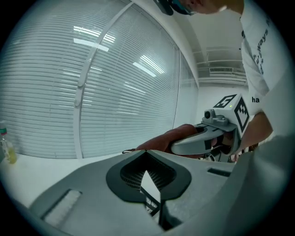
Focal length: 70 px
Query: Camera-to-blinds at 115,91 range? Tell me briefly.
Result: Approximately 0.415 m.
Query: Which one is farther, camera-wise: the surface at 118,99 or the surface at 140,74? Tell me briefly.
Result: Farther: the surface at 140,74
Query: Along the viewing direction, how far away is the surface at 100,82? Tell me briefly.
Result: Roughly 0.342 m.
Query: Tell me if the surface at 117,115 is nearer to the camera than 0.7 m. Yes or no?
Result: Yes
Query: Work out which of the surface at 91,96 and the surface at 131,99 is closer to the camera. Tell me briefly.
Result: The surface at 91,96 is closer.
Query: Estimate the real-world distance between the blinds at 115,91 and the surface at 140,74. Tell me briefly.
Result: Around 0.256 m, point to point.
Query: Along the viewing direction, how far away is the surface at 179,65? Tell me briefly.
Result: Depth: 0.934 m.
